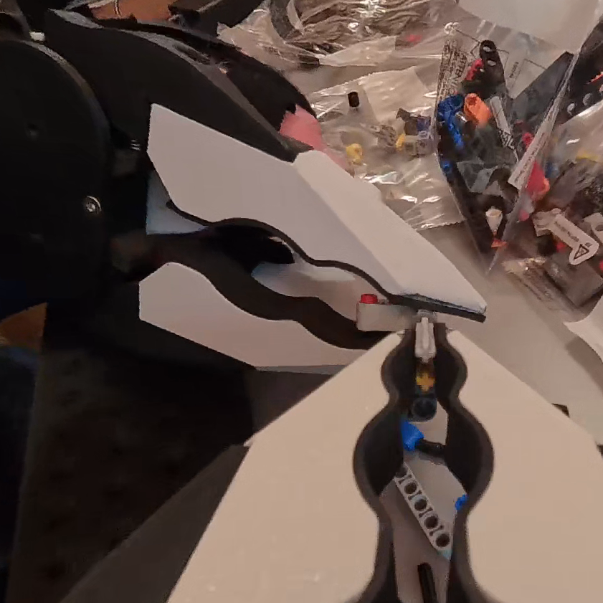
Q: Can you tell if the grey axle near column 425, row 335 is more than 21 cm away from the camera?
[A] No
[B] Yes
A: [A]
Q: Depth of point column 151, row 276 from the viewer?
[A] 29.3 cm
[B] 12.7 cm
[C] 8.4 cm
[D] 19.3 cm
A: [D]
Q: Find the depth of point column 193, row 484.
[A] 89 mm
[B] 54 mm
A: [A]
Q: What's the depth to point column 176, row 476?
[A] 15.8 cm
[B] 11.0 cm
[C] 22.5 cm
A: [C]
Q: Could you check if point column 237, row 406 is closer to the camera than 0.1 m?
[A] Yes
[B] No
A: [B]
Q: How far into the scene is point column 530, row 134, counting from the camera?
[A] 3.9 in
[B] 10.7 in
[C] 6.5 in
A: [B]
